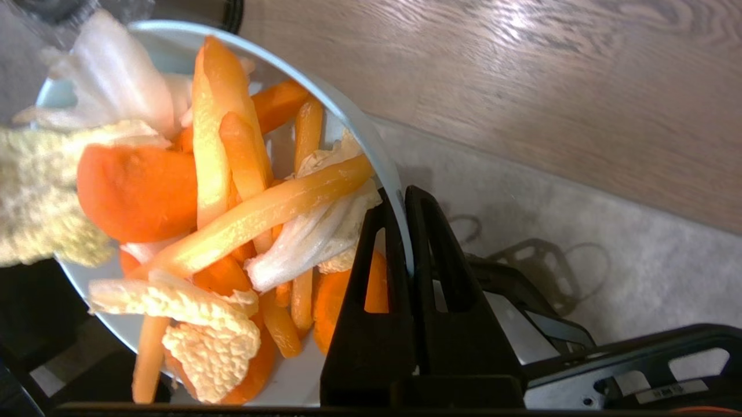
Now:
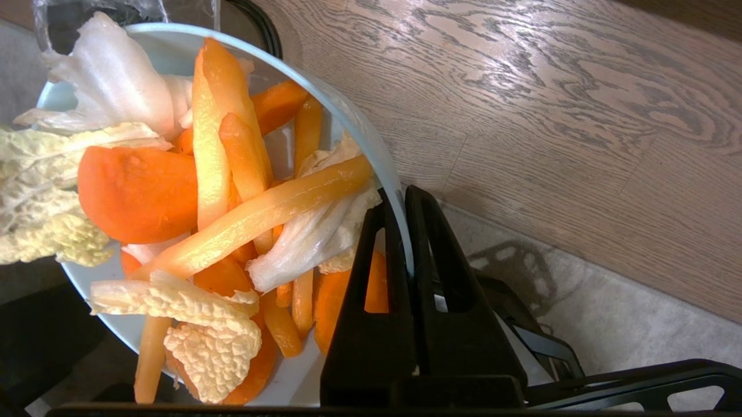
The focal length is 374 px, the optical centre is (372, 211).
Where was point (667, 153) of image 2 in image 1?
[643, 50]
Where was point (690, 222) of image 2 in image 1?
[675, 125]
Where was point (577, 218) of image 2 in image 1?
[554, 133]
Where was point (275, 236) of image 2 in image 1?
moved
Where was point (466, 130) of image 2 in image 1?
[430, 49]
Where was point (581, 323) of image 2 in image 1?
[569, 250]
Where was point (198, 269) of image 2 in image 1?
moved
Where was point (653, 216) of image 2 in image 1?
[634, 123]
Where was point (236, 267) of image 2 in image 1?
moved
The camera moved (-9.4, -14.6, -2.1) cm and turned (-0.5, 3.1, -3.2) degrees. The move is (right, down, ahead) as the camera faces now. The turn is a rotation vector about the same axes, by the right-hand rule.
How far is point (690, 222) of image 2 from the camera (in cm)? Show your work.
In image 1: (675, 125)
Lens distortion: small
Without the rotation = (675, 125) rotated by (0.5, -3.1, 3.2) degrees = (648, 141)
Parallax in y = 141 − 222 = -81 px
Pixels from centre = 141 − 211 = -70 px
Depth = (focal length × move down − pixels from centre × move ahead) ÷ parallax = (374 × (-14.6) − (-70) × (-2.1)) ÷ (-81) = (-5460.4 − 147) ÷ (-81) = -5607.4 ÷ (-81) = 69.2 cm
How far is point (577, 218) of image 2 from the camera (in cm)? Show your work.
In image 1: (554, 133)
Lens distortion: small
Without the rotation = (554, 133) rotated by (0.5, -3.1, 3.2) degrees = (534, 141)
Parallax in y = 141 − 218 = -77 px
Pixels from centre = 141 − 211 = -70 px
Depth = (focal length × move down − pixels from centre × move ahead) ÷ parallax = (374 × (-14.6) − (-70) × (-2.1)) ÷ (-77) = (-5460.4 − 147) ÷ (-77) = -5607.4 ÷ (-77) = 72.8 cm
